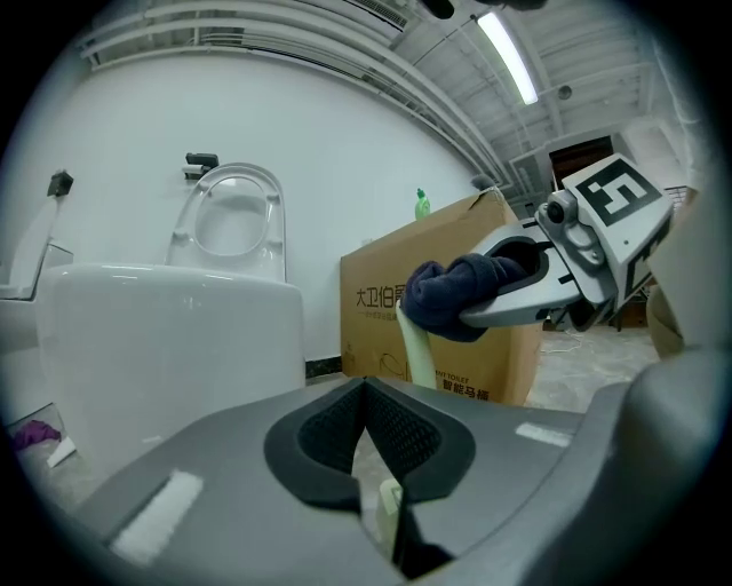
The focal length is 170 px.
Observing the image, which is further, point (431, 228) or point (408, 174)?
point (408, 174)

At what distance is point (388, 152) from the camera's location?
1232mm

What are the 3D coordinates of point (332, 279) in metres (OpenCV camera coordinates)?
(-0.188, -0.070, 0.938)

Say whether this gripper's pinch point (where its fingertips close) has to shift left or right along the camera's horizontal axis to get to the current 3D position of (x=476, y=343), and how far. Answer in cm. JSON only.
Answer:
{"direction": "right", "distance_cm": 23.3}

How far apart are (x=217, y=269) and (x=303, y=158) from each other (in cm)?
87.2

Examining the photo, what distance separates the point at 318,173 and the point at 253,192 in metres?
0.53

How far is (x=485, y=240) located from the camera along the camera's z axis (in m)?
0.15

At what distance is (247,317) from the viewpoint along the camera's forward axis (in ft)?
0.35

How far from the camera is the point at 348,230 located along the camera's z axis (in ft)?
3.28

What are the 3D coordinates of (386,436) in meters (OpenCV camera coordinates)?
(0.010, 0.076, 0.075)

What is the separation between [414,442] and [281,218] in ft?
2.19

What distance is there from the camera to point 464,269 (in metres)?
0.12

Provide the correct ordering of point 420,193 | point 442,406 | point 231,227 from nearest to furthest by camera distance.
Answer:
point 442,406 < point 231,227 < point 420,193

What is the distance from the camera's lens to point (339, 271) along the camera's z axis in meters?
0.96

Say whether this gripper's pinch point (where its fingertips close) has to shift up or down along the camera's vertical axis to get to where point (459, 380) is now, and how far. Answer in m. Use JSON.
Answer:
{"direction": "down", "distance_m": 0.159}

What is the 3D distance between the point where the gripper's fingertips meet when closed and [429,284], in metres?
0.07

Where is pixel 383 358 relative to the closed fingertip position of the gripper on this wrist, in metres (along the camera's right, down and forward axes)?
(0.055, 0.189, 0.497)

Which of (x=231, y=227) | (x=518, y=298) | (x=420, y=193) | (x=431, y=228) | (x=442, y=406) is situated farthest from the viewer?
(x=420, y=193)

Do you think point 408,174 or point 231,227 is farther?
point 408,174

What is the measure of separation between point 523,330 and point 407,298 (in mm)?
329

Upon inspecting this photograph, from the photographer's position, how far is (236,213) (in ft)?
1.67

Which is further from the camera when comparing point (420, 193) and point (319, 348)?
point (319, 348)

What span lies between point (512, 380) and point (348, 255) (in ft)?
2.66

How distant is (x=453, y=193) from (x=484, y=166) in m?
1.42

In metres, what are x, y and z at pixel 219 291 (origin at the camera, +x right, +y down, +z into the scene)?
(-0.088, -0.001, 0.085)

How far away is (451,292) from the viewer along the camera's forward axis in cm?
12.1

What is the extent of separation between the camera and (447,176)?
174.5 centimetres
